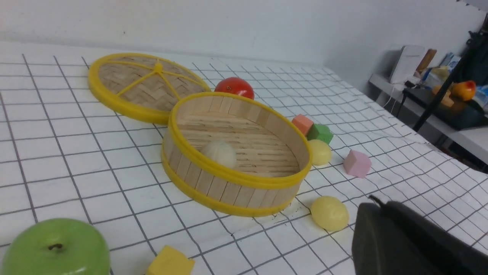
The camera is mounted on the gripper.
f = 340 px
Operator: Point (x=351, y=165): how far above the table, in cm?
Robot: It's 2 cm up.
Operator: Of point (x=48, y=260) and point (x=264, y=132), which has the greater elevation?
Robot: Point (x=48, y=260) is higher.
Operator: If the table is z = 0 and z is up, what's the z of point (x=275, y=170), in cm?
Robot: Its height is 4 cm.
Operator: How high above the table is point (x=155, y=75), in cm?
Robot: Its height is 3 cm.
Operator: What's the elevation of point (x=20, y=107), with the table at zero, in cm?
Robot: Its height is 0 cm.
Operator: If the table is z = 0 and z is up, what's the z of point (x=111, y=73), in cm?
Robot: It's 2 cm up.
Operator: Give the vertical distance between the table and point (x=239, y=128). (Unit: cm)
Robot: It's 3 cm up.
